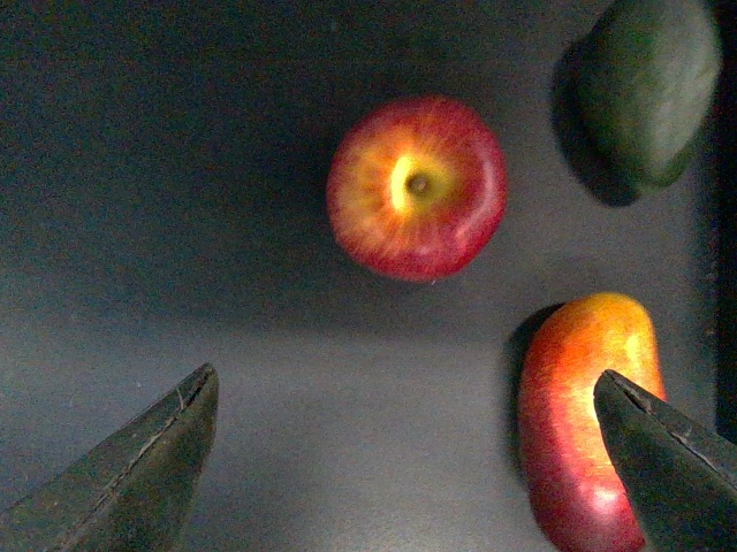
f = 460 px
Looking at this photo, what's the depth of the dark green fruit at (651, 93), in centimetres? Looks like 20.6 cm.
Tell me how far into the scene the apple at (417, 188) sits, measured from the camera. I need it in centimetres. The depth is 18.2 cm.
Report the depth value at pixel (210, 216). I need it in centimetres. Pixel (210, 216) sits about 23.8 cm away.
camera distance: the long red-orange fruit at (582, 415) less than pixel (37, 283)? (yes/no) yes
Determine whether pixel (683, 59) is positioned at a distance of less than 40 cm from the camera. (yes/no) yes
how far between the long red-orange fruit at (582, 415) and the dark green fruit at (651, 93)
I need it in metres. Roughly 0.148 m in a straight line.
